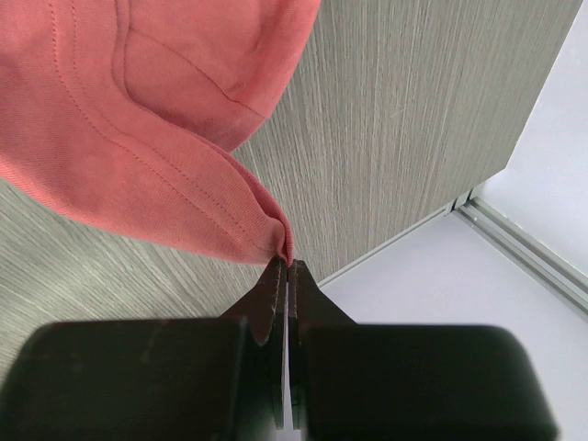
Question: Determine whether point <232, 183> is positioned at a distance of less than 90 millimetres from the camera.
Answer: No.

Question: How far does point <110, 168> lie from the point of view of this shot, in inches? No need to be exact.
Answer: The depth is 6 inches.

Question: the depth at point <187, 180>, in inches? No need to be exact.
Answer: It's roughly 6 inches from the lens.

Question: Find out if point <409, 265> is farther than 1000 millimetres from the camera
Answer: No.

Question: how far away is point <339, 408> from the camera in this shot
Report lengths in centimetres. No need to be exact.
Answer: Approximately 3 centimetres.

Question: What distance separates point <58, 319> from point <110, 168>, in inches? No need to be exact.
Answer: That's roughly 5 inches.

